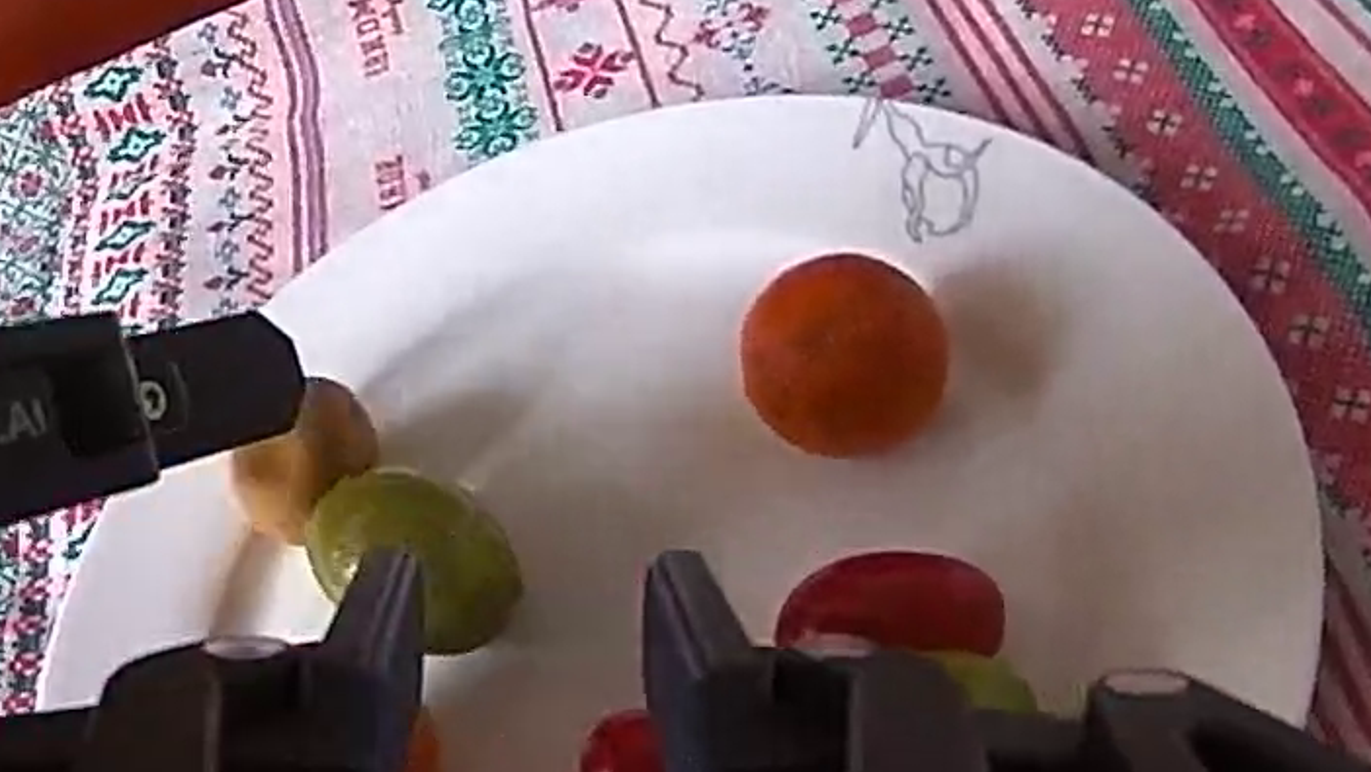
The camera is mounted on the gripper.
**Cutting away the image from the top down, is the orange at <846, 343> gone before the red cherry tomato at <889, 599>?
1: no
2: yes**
2: yes

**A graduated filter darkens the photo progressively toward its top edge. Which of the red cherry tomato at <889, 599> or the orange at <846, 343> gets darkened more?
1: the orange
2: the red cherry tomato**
1: the orange

